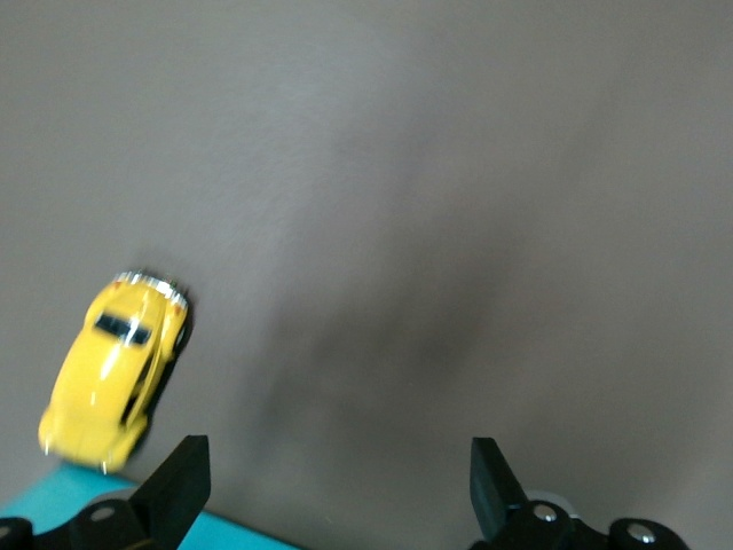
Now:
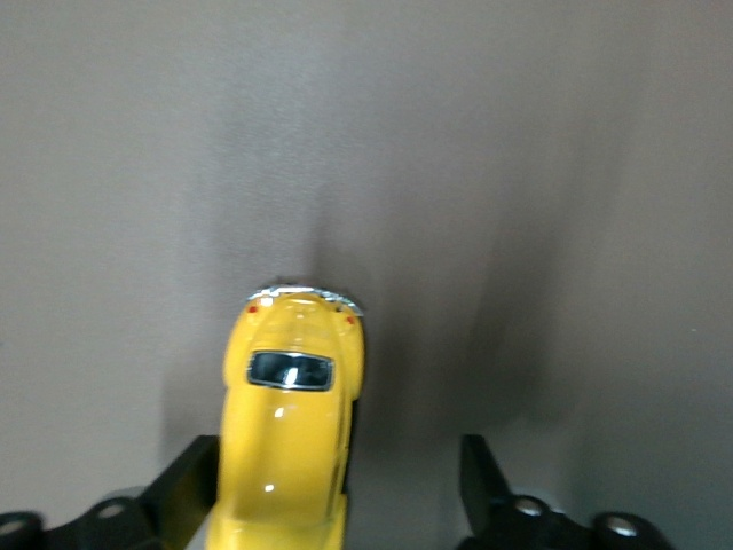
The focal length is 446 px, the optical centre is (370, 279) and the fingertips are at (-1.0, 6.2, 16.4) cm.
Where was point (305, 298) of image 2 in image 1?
[153, 287]
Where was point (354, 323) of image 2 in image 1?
[179, 311]
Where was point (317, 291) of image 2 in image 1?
[164, 284]
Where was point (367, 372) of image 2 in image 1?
[184, 346]
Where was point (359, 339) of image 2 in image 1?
[179, 322]
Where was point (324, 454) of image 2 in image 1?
[126, 385]
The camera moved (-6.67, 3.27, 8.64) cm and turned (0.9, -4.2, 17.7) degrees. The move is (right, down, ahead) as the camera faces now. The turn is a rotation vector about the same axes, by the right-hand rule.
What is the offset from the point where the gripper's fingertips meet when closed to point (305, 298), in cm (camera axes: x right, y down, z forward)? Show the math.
In image 1: (153, 287)
Lens distortion: small
Without the rotation = (153, 287) rotated by (-0.9, 4.2, -17.7) degrees = (205, 352)
Shift in x = 205 - 305 = -100 px
Pixels from centre = 205 - 370 = -165 px
Depth = (focal length * move right - pixels from centre * move ahead) / shift = (446 * (-6.67) - (-165) * 8.64) / (-100) = (-2974.82 - (-1425.6)) / (-100) = -1549.22 / (-100) = 15.5 cm
Right of the camera = (x - centre x) * depth / focal length = (305 - 370) * 15.5 / 446 = -2.3 cm
Down from the camera = (y - centre y) * depth / focal length = (298 - 279) * 15.5 / 446 = 0.7 cm
Offset = (right, down, depth) - fingertips = (-2.3, 0.7, 15.5) - (-1.0, 6.2, 16.4) = (-1.3, -5.5, -0.9) cm
Is that point where the fingertips would close? no
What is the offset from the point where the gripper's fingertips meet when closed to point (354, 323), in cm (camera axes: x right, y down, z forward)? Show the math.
In image 1: (179, 311)
Lens distortion: small
Without the rotation = (179, 311) rotated by (-0.9, 4.2, -17.7) degrees = (235, 367)
Shift in x = 235 - 354 = -119 px
Pixels from centre = 235 - 370 = -135 px
Depth = (focal length * move right - pixels from centre * move ahead) / shift = (446 * (-6.67) - (-135) * 8.64) / (-119) = (-2974.82 - (-1166.4)) / (-119) = -1808.42 / (-119) = 15.2 cm
Right of the camera = (x - centre x) * depth / focal length = (354 - 370) * 15.2 / 446 = -0.5 cm
Down from the camera = (y - centre y) * depth / focal length = (323 - 279) * 15.2 / 446 = 1.5 cm
Offset = (right, down, depth) - fingertips = (-0.5, 1.5, 15.2) - (-1.0, 6.2, 16.4) = (0.5, -4.7, -1.2) cm
Is that point where the fingertips would close? no
